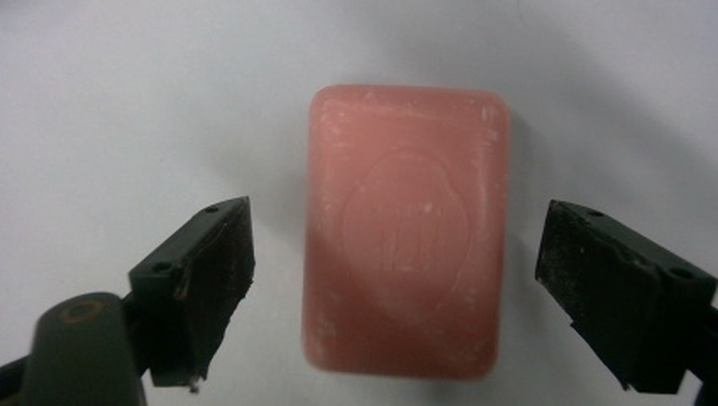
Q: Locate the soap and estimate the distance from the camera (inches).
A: x=403, y=229, 3.6 in
